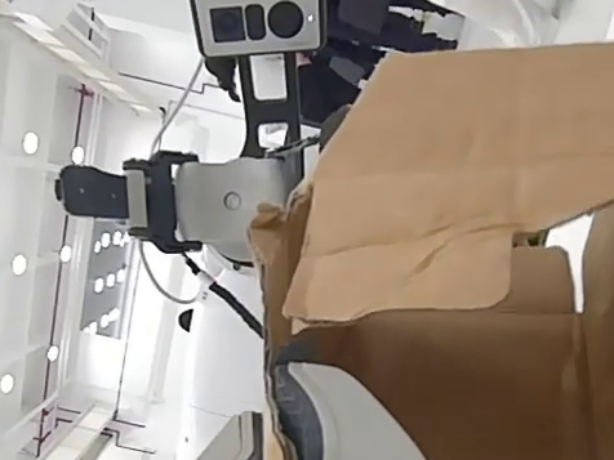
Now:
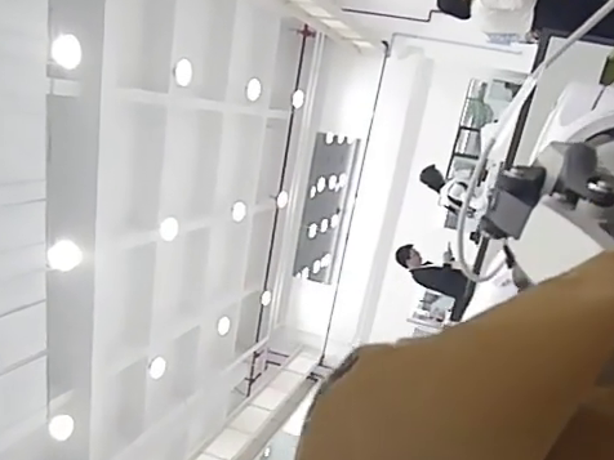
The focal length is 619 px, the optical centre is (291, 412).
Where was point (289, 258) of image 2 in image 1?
[76, 312]
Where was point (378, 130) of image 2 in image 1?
hidden
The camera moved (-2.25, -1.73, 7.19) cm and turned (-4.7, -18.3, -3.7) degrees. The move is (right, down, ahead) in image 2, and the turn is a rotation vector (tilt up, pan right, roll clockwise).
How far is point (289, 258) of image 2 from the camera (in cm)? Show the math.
Same point in image 1: (76, 312)
Lens distortion: small
With the camera's turn undone = (76, 312) rotated by (4.7, 18.3, 3.7) degrees = (288, 259)
Parallax in x = 288 - 289 = -1 px, too small to triangulate
Estimated depth: about 685.2 cm
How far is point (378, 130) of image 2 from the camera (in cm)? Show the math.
Same point in image 1: hidden, so can't triangulate
Estimated depth: about 630.2 cm
